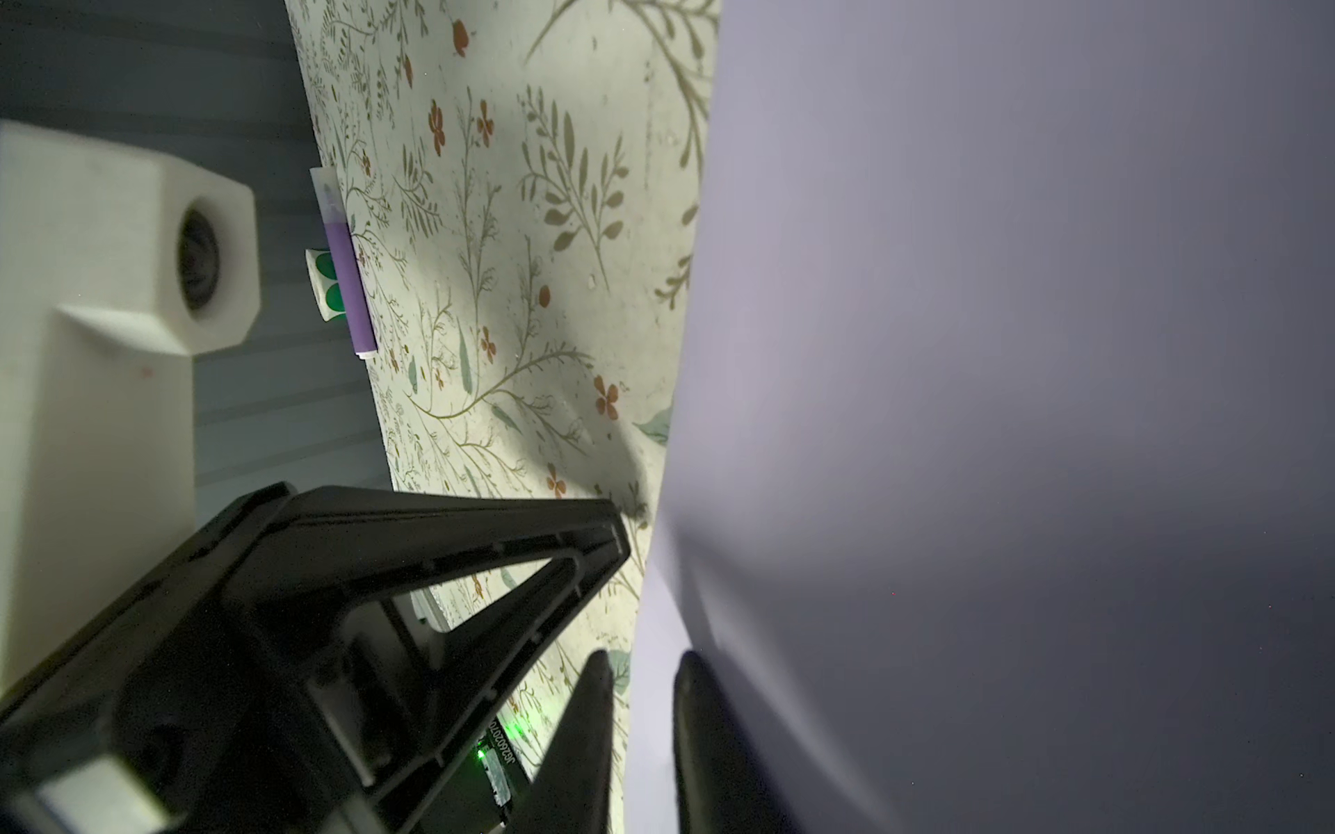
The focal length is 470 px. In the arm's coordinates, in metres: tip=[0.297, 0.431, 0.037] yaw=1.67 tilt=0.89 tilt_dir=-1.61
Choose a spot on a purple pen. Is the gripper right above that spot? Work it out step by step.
Purple pen: at (322, 175)
Spot straight below the gripper: (692, 645)
Offset right in the image ≈ -0.388 m
Offset up in the image ≈ 0.110 m
Image right, in the arm's axes = (cos(yaw), sin(yaw)) = (cos(1.67), sin(1.67)) = (-0.099, 0.995)
Image up, in the arm's axes = (-sin(yaw), cos(yaw)) = (-0.995, -0.099)
Move = offset right × image right + offset up × image up = -0.388 × (-0.099, 0.995) + 0.110 × (-0.995, -0.099) = (-0.071, -0.397) m
New position = tip + move = (0.297, 0.431) + (-0.071, -0.397) = (0.226, 0.034) m
Length of the move = √((-0.071)² + (-0.397)²) = 0.403 m
Lined up (within 0.02 m)? 0.403 ≥ 0.02, so no
